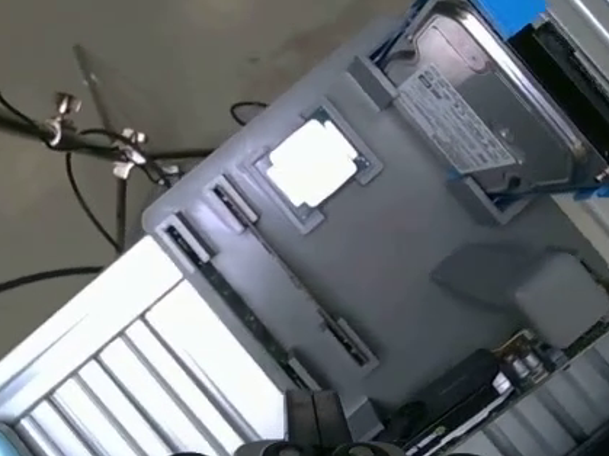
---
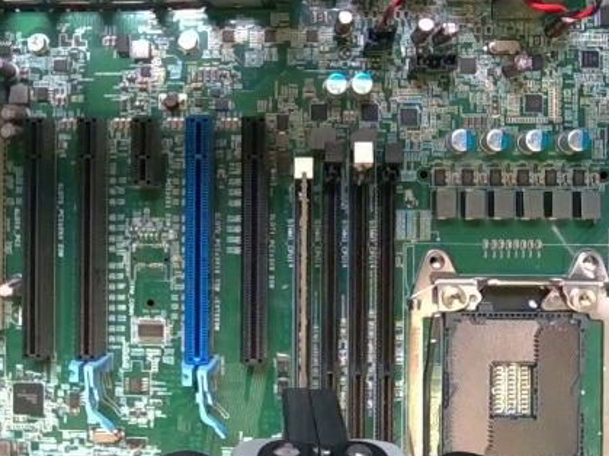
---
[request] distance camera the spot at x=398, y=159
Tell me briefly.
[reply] It's about 19.6 centimeters away.
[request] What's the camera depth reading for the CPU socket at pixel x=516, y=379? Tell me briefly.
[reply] It's roughly 22.1 centimeters from the lens.
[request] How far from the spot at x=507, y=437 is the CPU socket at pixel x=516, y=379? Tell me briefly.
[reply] 2.1 centimeters or so.
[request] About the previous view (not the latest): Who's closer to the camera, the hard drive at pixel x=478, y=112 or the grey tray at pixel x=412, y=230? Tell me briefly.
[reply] The hard drive, by the look of it.
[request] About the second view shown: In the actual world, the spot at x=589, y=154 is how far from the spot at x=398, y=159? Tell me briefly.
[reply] Roughly 7.7 centimeters in a straight line.
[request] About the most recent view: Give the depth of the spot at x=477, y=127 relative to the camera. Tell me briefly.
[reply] The depth is 21.6 centimeters.
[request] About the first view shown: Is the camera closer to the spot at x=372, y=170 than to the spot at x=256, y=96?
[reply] Yes
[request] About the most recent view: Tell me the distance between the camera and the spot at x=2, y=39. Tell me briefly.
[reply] Looks like 20.9 centimeters.
